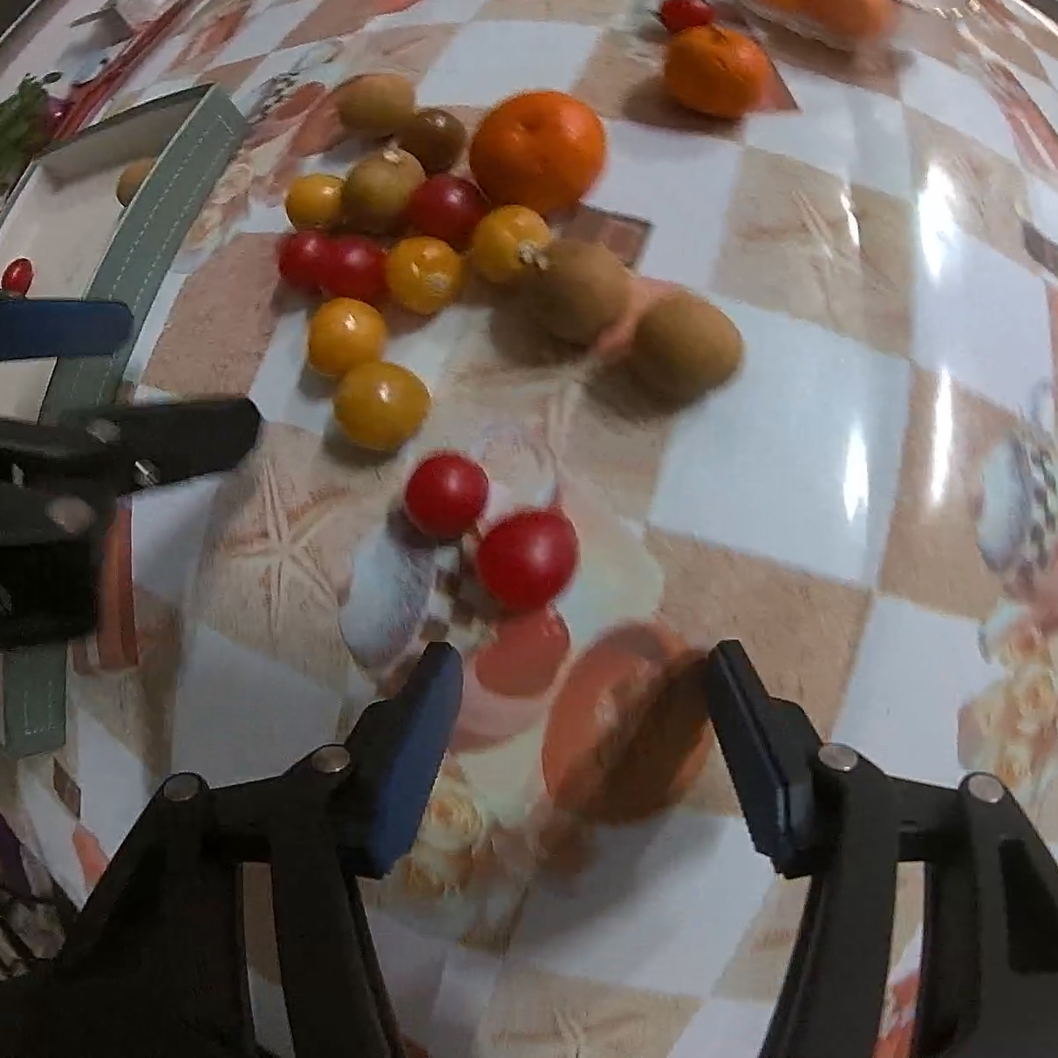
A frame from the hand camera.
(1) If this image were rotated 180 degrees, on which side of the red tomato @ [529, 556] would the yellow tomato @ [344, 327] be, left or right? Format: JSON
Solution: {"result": "right"}
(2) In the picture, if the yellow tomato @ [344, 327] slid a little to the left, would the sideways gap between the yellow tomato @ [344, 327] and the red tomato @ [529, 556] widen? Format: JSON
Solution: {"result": "yes"}
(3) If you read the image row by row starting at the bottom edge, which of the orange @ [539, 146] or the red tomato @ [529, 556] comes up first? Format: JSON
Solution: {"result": "the red tomato"}
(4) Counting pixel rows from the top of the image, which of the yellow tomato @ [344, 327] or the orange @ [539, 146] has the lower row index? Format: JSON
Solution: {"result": "the orange"}
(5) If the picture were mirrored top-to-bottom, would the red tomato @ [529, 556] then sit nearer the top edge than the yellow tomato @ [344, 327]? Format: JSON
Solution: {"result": "yes"}
